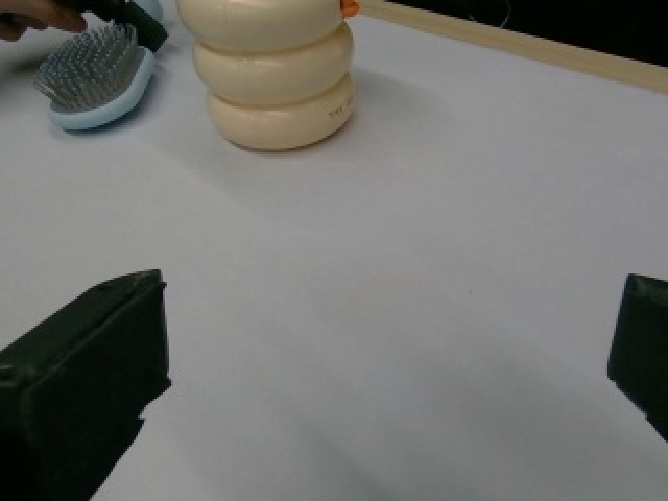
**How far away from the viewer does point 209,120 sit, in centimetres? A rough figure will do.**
The distance from the camera to point 209,120 is 34cm.

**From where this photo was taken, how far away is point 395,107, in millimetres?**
Point 395,107 sits 332mm from the camera.

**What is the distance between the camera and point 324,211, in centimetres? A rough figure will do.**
From the viewpoint of this photo, point 324,211 is 26cm away.

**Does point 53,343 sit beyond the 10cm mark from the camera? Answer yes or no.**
no

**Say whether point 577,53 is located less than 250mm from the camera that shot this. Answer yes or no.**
no

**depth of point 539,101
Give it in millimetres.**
From where the picture was taken, point 539,101 is about 323mm away.

